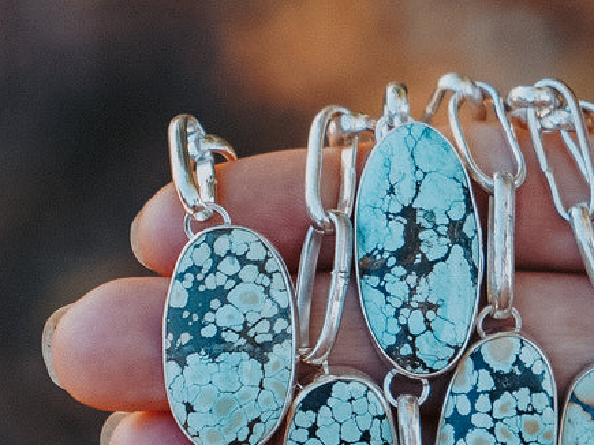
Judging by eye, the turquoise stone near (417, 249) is 22.4 centimetres from the camera.
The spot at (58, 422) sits 29.8 centimetres from the camera.
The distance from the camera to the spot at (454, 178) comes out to 22.8 centimetres.
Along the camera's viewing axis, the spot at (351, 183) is 22.9 centimetres out.
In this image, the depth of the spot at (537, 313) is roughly 23.6 centimetres.
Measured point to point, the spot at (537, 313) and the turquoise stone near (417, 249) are 2.0 centimetres apart.
